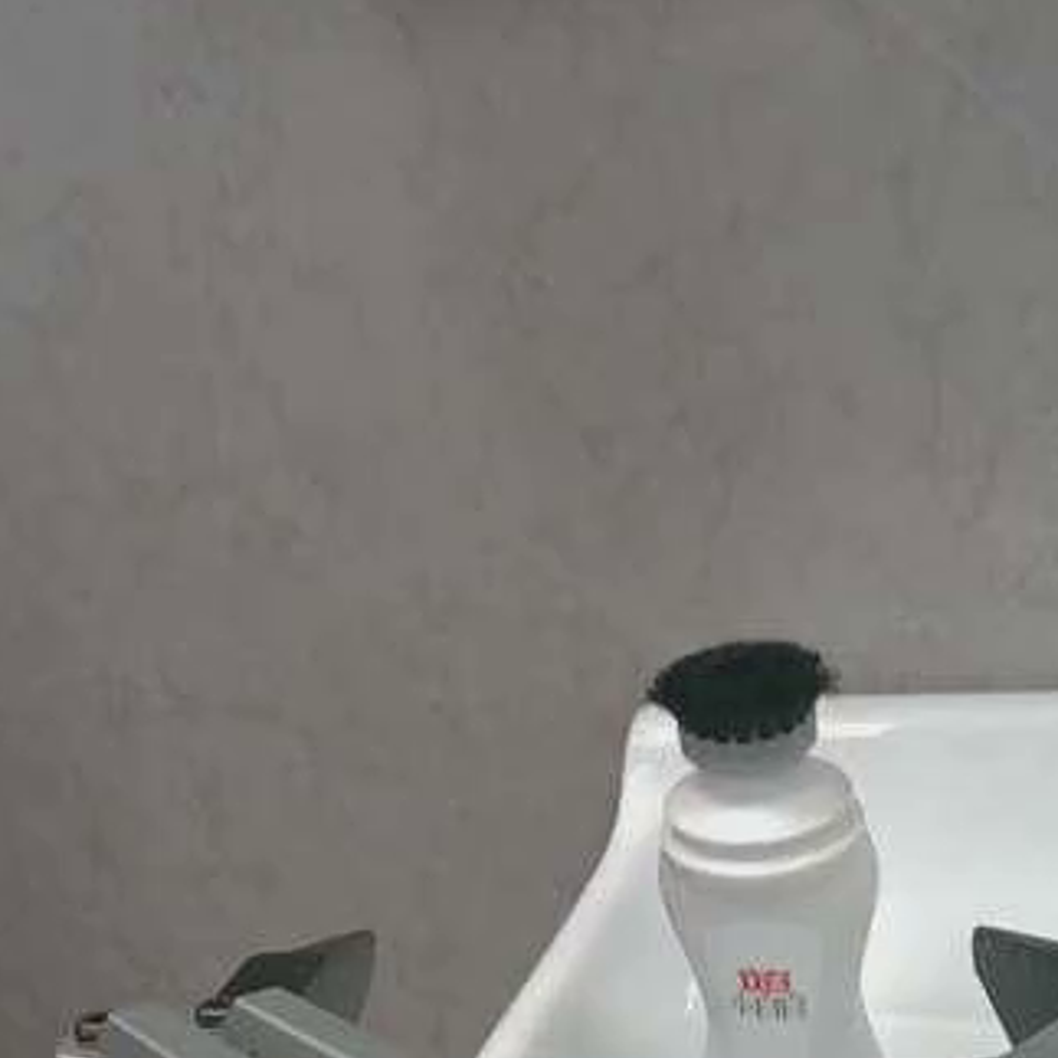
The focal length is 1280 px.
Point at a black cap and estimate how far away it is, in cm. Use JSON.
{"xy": [741, 692], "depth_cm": 23.3}
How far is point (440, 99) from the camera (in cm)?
40.7
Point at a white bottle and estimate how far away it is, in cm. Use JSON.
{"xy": [771, 853], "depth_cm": 23.2}
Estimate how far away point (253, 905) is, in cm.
54.9
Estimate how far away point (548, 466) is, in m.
0.439
